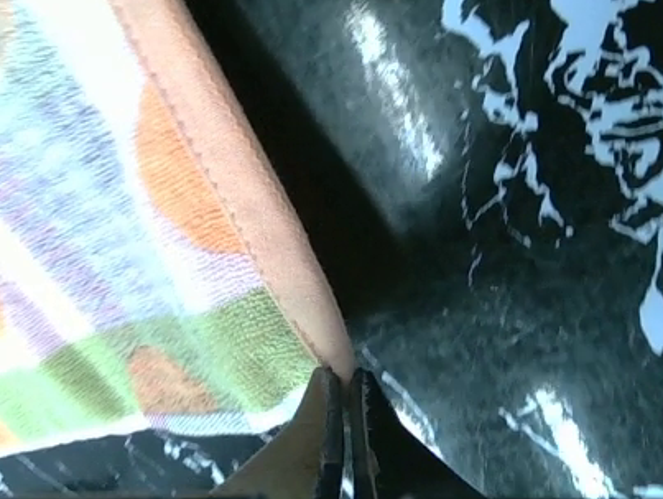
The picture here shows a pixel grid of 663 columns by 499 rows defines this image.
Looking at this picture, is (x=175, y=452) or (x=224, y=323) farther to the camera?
(x=175, y=452)

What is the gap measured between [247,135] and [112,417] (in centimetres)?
12.8

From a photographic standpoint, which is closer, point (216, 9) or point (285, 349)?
point (216, 9)

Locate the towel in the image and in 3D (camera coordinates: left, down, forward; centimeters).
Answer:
(18, 229), at (8.6, -0.5, 18.0)

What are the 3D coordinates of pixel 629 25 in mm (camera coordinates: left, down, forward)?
(-48, -36, 105)

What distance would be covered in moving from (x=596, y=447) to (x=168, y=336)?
0.117m

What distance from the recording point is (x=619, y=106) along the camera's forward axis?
111mm

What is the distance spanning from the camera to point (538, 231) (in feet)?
0.426

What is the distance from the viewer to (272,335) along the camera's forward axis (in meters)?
0.159

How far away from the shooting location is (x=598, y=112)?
0.113 metres

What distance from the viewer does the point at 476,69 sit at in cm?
11.8

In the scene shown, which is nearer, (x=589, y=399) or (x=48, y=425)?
(x=589, y=399)

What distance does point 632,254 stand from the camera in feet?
0.409

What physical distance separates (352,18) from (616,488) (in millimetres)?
131

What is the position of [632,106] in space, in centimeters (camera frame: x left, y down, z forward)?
(-5.2, -2.5, 11.1)

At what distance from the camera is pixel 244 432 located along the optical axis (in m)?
0.190

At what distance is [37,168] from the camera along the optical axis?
0.164 metres

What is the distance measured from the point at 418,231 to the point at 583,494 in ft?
0.288
